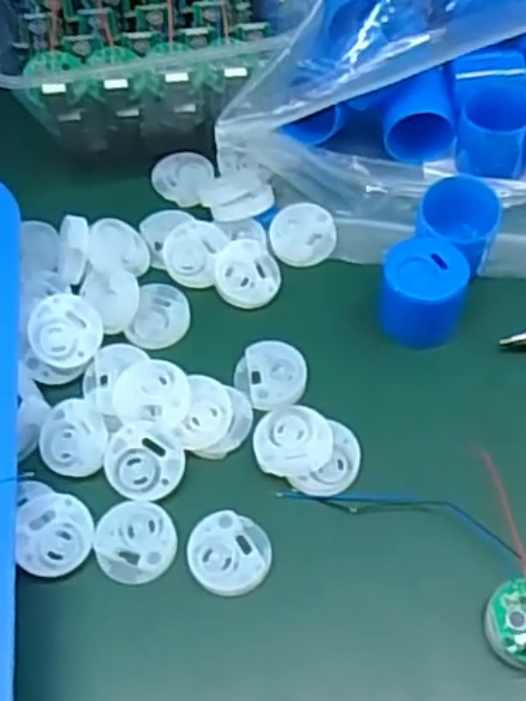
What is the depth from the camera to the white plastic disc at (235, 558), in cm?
27.2
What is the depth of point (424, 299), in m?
0.294
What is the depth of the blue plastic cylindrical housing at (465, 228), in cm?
32.0
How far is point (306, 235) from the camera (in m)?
0.338
